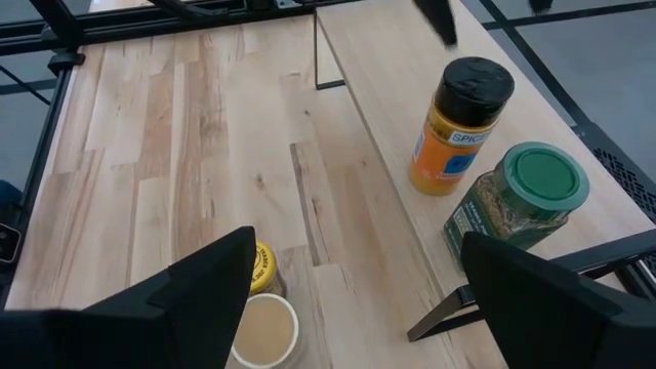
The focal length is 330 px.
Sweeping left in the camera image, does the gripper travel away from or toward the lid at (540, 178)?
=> away from
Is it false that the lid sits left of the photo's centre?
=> yes
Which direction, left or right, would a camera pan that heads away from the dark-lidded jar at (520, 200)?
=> left
